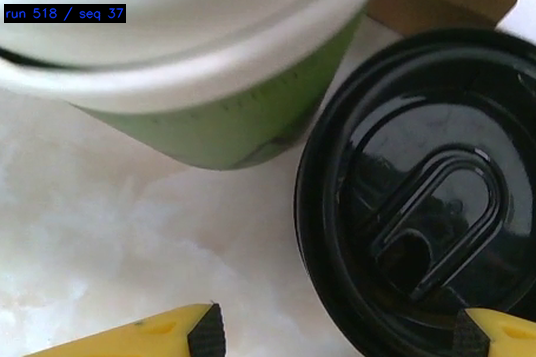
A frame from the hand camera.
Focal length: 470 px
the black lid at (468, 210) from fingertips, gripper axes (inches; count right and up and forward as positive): +1.4, +0.1, +1.6
